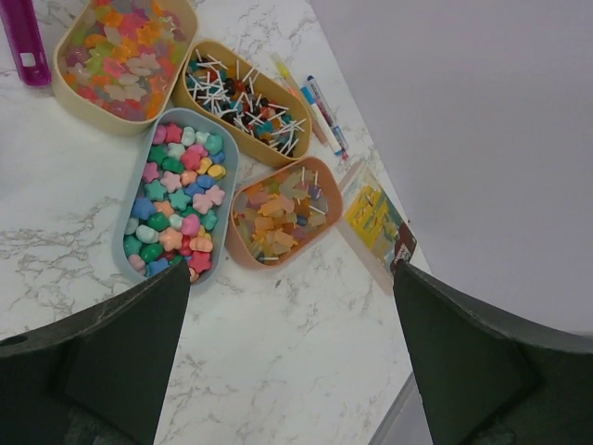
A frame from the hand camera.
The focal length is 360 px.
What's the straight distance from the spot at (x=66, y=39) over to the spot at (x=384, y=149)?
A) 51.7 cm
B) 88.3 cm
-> A)
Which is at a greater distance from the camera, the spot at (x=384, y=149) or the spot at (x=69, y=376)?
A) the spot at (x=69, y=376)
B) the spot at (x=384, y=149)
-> B)
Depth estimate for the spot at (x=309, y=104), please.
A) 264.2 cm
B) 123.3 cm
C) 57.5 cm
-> C)
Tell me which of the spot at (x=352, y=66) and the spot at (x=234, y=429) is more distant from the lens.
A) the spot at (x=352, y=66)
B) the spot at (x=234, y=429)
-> A)
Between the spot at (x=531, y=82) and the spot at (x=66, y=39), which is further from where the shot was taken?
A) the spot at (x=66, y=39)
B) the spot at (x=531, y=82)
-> B)
